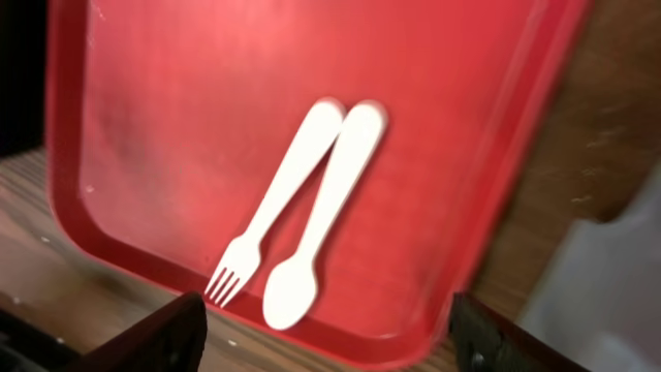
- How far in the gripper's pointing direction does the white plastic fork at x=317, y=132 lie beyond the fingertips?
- It's 12.8cm.
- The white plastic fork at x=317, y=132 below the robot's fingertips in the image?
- No.
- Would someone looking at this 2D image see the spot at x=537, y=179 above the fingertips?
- Yes.
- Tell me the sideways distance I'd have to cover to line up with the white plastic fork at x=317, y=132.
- It's 0.7cm to the left.
